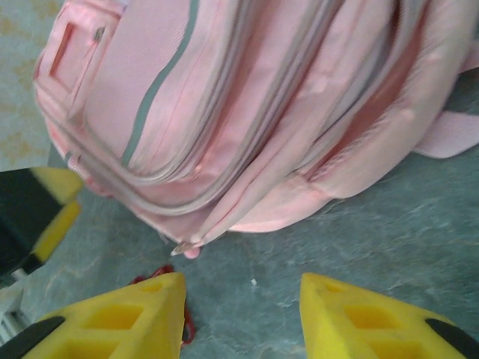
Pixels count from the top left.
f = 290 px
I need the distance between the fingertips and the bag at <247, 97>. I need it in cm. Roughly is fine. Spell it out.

Eleven centimetres

